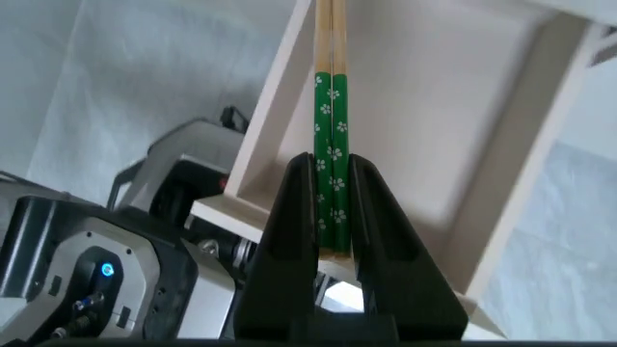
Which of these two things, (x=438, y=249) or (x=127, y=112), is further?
(x=127, y=112)

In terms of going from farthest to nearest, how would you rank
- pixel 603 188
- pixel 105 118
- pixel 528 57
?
pixel 105 118 > pixel 603 188 > pixel 528 57

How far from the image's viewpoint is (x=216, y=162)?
77.6cm

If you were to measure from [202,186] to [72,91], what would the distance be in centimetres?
67.7

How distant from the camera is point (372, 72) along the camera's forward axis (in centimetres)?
56.3

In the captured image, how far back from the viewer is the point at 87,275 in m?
0.386

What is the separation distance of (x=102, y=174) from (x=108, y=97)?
0.271m

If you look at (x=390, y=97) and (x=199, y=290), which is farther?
(x=390, y=97)

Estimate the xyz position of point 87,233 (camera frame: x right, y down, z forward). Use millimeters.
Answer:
(-263, 73, 376)

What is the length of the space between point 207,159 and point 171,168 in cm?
9.7

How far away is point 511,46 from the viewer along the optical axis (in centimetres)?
52.0

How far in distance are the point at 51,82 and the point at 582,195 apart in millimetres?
1593

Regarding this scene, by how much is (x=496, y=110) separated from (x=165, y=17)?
3.137 ft

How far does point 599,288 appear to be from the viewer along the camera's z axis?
0.784 meters

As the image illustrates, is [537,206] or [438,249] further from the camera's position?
[537,206]

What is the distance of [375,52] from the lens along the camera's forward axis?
560mm

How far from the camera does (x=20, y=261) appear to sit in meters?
0.382

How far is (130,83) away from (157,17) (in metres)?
0.224

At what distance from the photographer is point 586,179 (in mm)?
777

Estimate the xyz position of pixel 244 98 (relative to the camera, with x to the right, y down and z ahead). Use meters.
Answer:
(-0.185, -0.222, 0.939)

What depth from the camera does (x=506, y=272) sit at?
0.823 meters

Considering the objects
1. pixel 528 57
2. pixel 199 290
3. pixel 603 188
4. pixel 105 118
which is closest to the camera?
pixel 199 290

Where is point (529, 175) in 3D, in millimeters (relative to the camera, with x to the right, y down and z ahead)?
(276, 3, 384)
